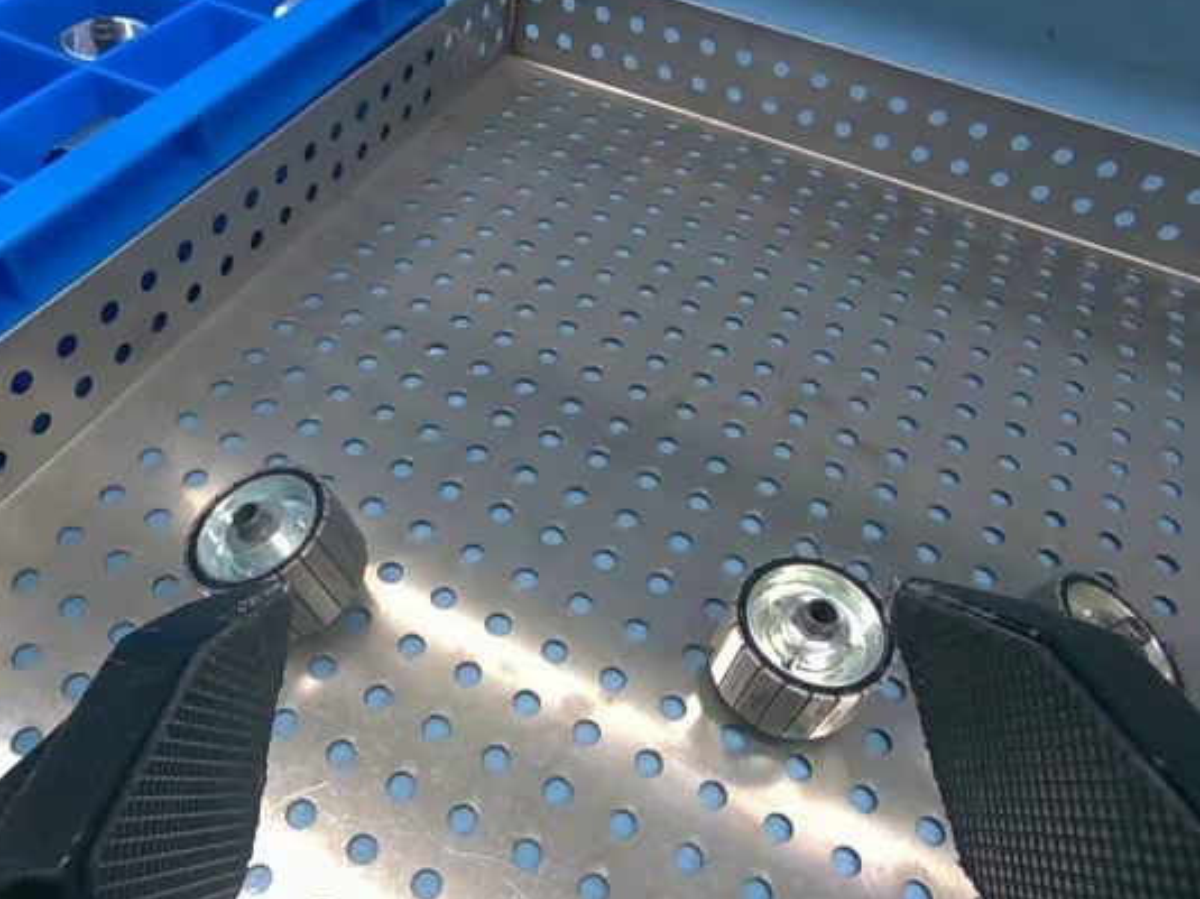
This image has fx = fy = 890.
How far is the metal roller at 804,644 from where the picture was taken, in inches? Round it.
Along the camera's viewing axis, the metal roller at 804,644 is 8 inches out.
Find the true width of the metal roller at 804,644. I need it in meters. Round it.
The breadth of the metal roller at 804,644 is about 0.03 meters.
